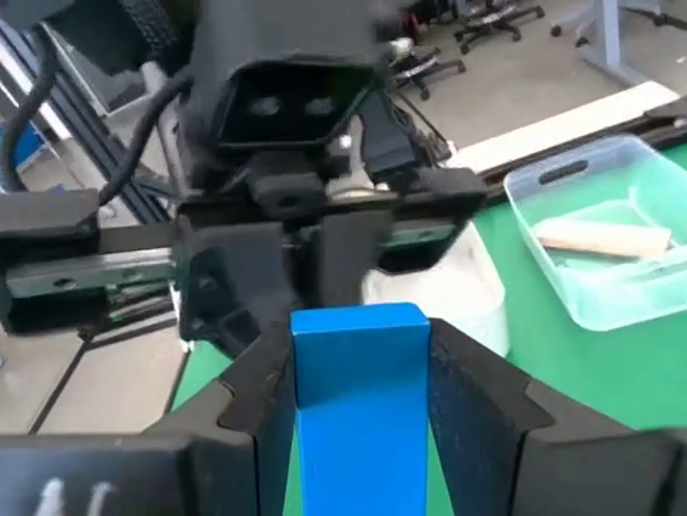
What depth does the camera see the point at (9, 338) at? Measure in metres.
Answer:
2.723 m.
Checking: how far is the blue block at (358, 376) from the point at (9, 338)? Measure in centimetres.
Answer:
340.9 cm.
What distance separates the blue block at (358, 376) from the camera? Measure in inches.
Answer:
3.7 in.
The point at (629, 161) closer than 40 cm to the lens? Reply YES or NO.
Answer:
NO.
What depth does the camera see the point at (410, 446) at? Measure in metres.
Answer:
0.100 m.
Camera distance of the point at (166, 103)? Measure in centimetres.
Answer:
15.4 cm.
